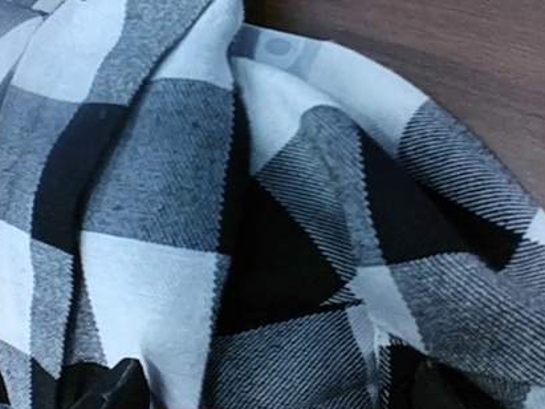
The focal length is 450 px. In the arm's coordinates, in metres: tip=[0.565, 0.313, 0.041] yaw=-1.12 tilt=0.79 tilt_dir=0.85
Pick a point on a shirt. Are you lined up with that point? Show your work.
Shirt: at (147, 162)
Where the gripper would land if lowered vertically: (289, 382)
Gap right in the image ≈ -0.025 m
Gap up in the image ≈ 0.052 m
Image right, in the arm's axes = (cos(yaw), sin(yaw)) = (cos(-1.12), sin(-1.12)) = (0.436, -0.900)
Image up, in the arm's axes = (-sin(yaw), cos(yaw)) = (0.900, 0.436)
Move = gap right × image right + gap up × image up = -0.025 × (0.436, -0.900) + 0.052 × (0.900, 0.436) = (0.036, 0.045) m
New position = tip + move = (0.565, 0.313) + (0.036, 0.045) = (0.601, 0.358) m
Distance to move = √(0.036² + 0.045²) = 0.058 m
Lined up (within 0.02 m)? 0.058 ≥ 0.02, so no
